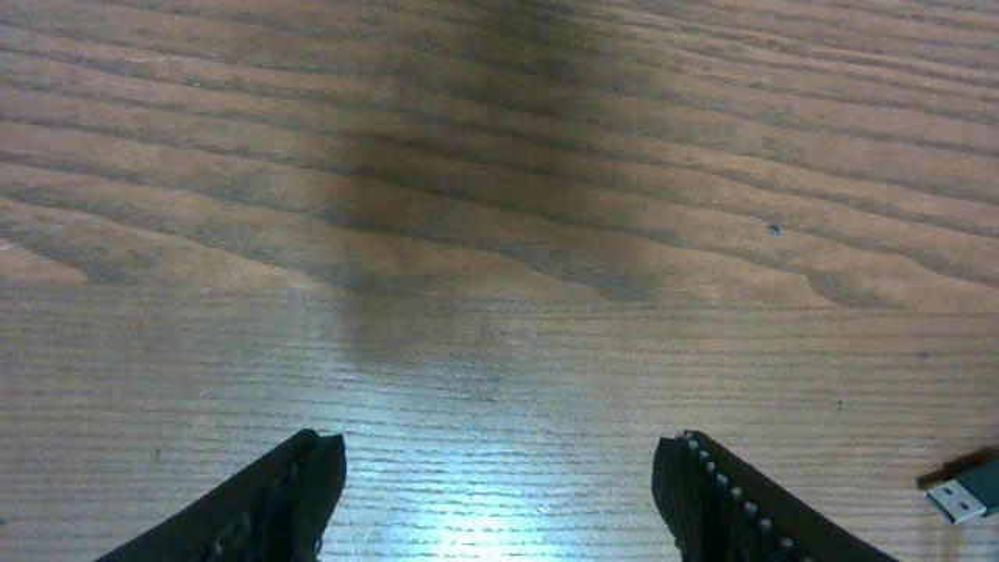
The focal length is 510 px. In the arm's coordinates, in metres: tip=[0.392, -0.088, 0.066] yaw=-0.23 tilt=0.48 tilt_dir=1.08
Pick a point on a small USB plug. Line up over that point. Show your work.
Small USB plug: at (960, 490)
Where the gripper would land: (469, 384)
Gap right in the picture ≈ 0.184 m
Gap up in the picture ≈ -0.042 m
Picture right, in the arm's axes = (cos(yaw), sin(yaw)) = (cos(-0.23), sin(-0.23)) = (0.974, -0.228)
Picture up, in the arm's axes = (-sin(yaw), cos(yaw)) = (0.228, 0.974)
Move = gap right × picture right + gap up × picture up = 0.184 × (0.974, -0.228) + (-0.042) × (0.228, 0.974) = (0.170, -0.083) m
Goal = tip + move = (0.392, -0.088) + (0.170, -0.083) = (0.562, -0.171) m
Distance to move = √(0.170² + (-0.083)²) = 0.189 m
Lined up to begin with (within 0.02 m)? 0.189 ≥ 0.02, so no
